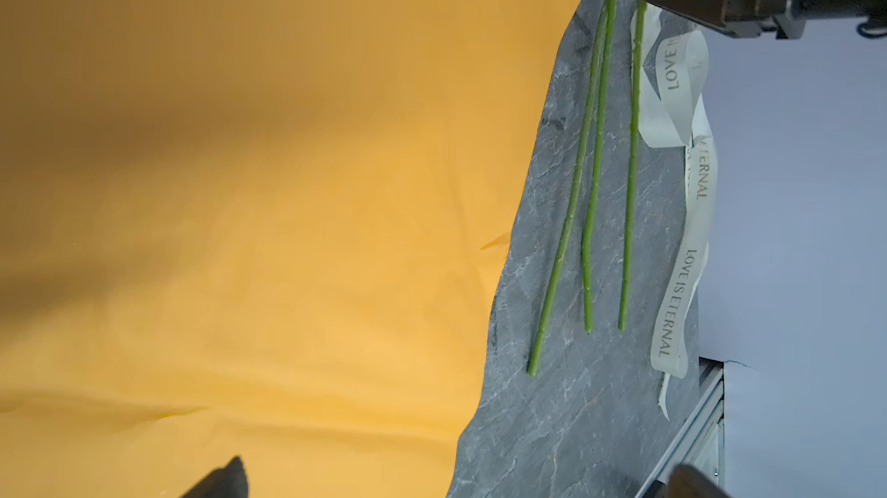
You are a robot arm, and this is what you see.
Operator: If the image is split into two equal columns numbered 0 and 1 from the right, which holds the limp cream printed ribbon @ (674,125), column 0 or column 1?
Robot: Column 0
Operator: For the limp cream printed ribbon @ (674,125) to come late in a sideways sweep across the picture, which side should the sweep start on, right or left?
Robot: Left
